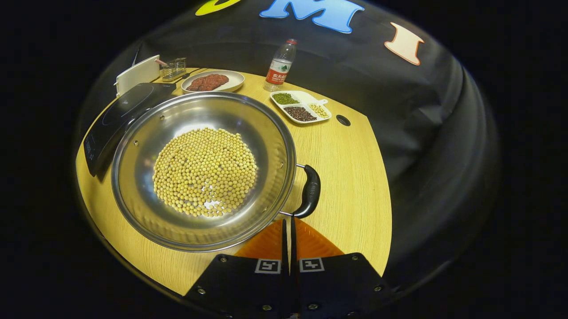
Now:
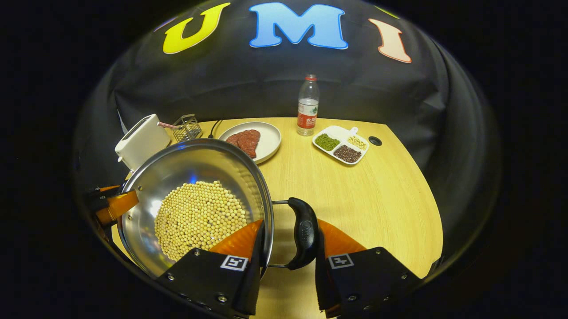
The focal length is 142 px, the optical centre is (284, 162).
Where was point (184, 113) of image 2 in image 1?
[180, 57]
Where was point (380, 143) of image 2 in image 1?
[347, 124]
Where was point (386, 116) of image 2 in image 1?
[369, 107]
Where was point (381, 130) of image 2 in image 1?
[356, 116]
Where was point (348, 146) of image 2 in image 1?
[306, 110]
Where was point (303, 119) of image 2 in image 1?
[270, 74]
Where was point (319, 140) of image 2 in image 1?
[278, 96]
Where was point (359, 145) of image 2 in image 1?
[319, 113]
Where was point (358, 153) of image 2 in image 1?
[313, 118]
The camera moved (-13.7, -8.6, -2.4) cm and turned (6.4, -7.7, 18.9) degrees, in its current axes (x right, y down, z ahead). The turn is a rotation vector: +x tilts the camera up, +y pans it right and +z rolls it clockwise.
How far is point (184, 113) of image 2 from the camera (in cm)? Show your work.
Match in image 1: (180, 57)
Lens distortion: too large to triangulate
Depth ≈ 48.9 cm
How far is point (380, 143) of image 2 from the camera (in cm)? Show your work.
Match in image 1: (347, 124)
Lens distortion: too large to triangulate
Depth ≈ 43.0 cm
